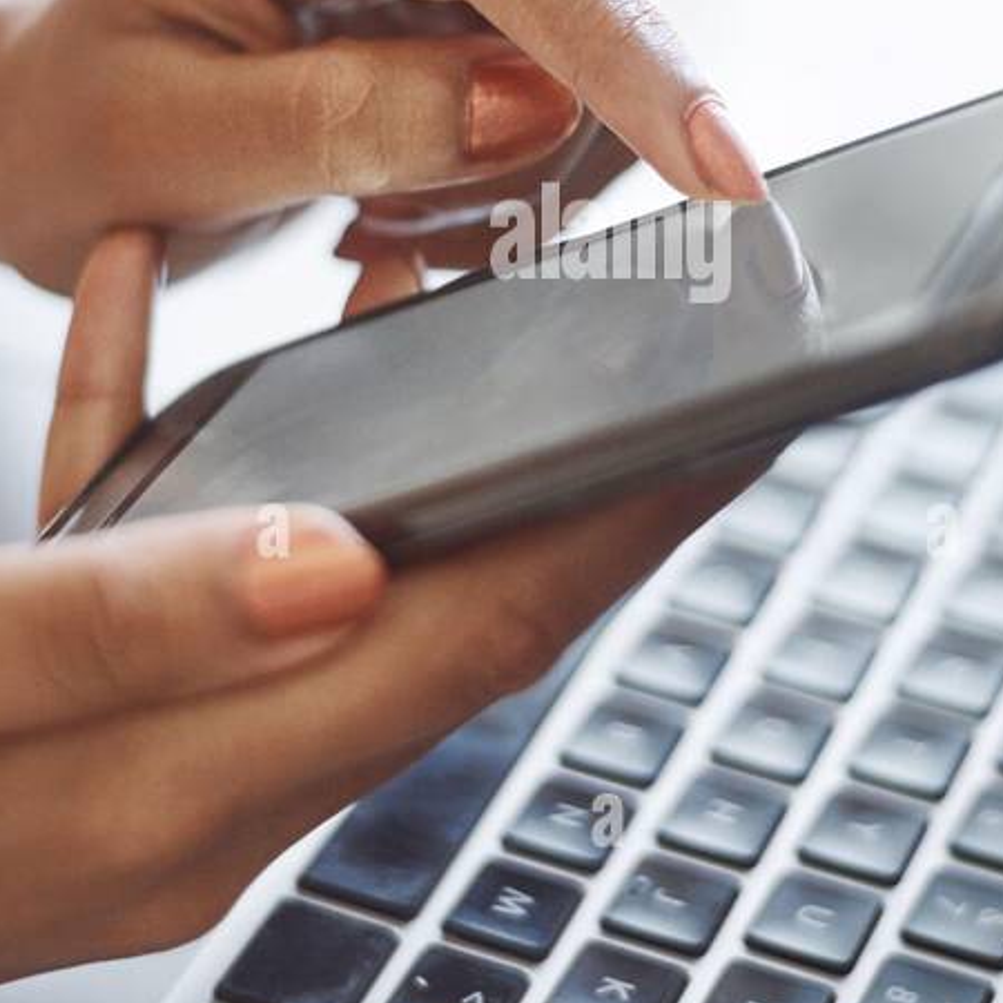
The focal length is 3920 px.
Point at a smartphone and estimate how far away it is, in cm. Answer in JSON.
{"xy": [672, 330], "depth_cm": 43.1}
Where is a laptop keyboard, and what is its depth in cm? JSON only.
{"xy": [776, 825], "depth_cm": 47.0}
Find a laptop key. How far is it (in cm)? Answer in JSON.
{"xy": [308, 968], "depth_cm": 44.9}
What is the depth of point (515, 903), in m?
0.46
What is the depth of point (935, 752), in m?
0.48
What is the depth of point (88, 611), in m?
0.40
